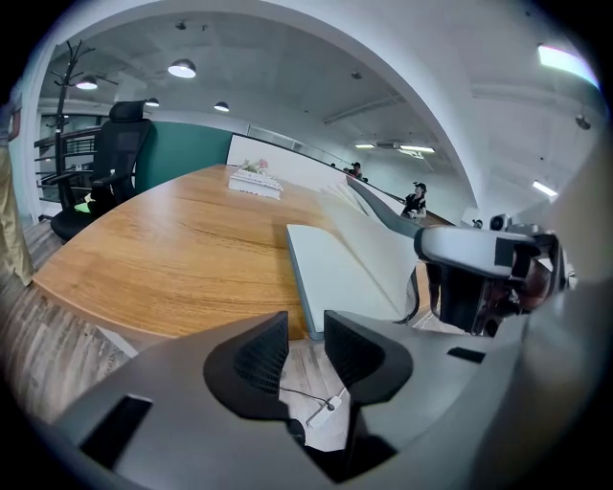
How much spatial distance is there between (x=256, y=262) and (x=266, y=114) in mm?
5933

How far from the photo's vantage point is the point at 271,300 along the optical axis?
132 millimetres

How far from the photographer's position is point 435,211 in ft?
11.723

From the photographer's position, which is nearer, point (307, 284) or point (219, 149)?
point (307, 284)

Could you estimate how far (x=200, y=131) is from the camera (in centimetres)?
66.8

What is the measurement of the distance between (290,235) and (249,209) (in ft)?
0.496

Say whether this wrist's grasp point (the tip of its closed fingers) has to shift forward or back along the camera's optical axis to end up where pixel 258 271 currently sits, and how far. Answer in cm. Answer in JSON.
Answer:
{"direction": "forward", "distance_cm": 5.0}

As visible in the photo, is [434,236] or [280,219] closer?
[434,236]

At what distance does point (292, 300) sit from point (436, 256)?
0.421 ft

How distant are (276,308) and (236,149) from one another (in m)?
0.988

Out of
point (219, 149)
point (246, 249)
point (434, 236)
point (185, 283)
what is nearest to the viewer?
point (434, 236)

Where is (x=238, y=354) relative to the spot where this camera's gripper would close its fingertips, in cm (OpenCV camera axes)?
(-3.7, -0.5, -6.1)

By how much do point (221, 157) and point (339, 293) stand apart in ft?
3.451

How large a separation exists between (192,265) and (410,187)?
583.4 cm

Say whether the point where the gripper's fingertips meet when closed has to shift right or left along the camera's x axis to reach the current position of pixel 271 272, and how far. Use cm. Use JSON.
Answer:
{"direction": "left", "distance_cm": 4.8}

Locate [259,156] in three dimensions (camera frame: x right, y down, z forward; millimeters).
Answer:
(-295, -548, 828)

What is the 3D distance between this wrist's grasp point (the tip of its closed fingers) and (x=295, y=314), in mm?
33

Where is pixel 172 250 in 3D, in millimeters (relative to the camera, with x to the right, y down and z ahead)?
(-153, 10, 133)

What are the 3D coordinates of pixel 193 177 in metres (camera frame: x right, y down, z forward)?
(-0.368, -0.213, 0.388)

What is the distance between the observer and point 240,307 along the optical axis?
0.114 m

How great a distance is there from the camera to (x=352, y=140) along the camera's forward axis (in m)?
5.000

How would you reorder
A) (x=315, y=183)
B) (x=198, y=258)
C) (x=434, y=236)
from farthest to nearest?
(x=315, y=183) > (x=198, y=258) > (x=434, y=236)

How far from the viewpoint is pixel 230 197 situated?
0.333 m

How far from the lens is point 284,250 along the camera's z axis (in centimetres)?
21.7

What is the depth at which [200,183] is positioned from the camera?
356 millimetres

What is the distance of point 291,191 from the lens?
0.662m

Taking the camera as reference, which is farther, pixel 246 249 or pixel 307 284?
pixel 246 249
